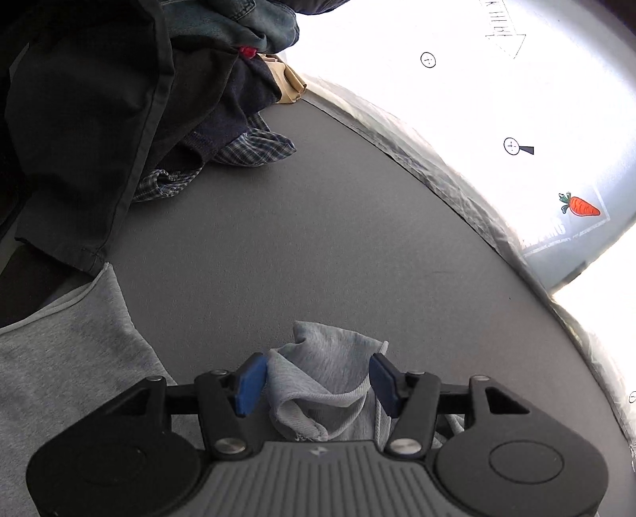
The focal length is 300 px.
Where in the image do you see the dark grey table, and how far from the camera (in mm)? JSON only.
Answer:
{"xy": [318, 219], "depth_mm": 327}

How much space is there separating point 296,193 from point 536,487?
1.140 feet

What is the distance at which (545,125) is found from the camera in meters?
0.28

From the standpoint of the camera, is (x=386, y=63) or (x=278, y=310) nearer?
(x=278, y=310)

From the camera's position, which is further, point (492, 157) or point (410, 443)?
point (492, 157)

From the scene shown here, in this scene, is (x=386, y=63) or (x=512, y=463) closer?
(x=512, y=463)

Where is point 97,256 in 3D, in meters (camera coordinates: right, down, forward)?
(-0.180, -0.030, 0.195)

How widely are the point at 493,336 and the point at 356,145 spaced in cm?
36.9

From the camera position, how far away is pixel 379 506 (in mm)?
44

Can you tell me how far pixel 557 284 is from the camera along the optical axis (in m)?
0.38

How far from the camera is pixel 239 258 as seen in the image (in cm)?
26.5

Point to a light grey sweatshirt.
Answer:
[60, 358]

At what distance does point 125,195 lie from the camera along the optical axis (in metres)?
0.21

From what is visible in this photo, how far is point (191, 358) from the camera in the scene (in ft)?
0.67

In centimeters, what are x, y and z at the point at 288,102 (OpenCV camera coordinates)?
(-5.4, -36.5, 48.5)

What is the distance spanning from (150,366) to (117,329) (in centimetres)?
4.4

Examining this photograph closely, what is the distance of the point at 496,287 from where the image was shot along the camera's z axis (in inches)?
14.85

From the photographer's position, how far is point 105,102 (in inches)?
7.26

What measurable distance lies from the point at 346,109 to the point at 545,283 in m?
0.48
